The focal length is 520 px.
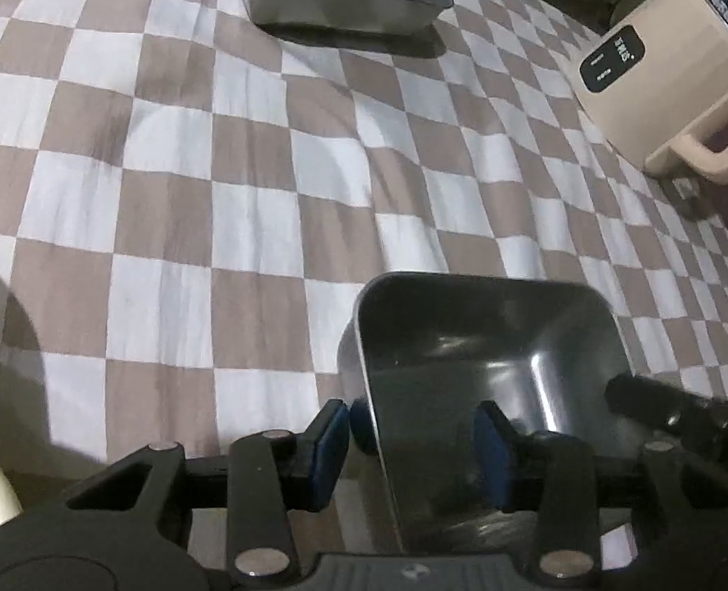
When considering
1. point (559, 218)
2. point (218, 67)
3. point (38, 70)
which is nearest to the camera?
point (38, 70)

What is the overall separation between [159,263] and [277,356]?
56mm

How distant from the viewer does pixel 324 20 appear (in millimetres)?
264

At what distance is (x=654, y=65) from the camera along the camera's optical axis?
349 millimetres

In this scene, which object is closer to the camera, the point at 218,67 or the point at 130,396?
the point at 130,396

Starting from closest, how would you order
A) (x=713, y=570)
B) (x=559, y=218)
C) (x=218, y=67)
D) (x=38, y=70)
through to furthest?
(x=713, y=570)
(x=38, y=70)
(x=218, y=67)
(x=559, y=218)

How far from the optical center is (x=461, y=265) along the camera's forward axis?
25.0 cm

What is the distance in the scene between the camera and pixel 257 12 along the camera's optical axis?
249mm

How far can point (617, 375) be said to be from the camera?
0.196 metres

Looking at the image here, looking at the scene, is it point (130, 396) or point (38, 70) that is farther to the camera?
point (38, 70)

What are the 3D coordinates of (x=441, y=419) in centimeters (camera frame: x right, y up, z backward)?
(3.1, -5.1, -20.5)

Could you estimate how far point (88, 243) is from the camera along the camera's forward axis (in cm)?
16.9

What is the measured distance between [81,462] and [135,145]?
12.7 cm

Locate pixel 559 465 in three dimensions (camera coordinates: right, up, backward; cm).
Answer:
(3.5, -3.2, -8.6)

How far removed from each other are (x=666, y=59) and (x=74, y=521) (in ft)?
1.512

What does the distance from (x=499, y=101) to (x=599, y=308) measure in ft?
0.635

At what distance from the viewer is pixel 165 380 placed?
163 mm

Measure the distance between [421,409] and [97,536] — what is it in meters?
0.155

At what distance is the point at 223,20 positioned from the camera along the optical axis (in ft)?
0.814

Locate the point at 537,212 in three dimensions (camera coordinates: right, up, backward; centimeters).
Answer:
(10.6, 5.2, -30.3)

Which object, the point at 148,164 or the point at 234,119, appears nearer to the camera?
the point at 148,164

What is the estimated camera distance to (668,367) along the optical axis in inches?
11.91

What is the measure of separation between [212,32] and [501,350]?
0.219 meters
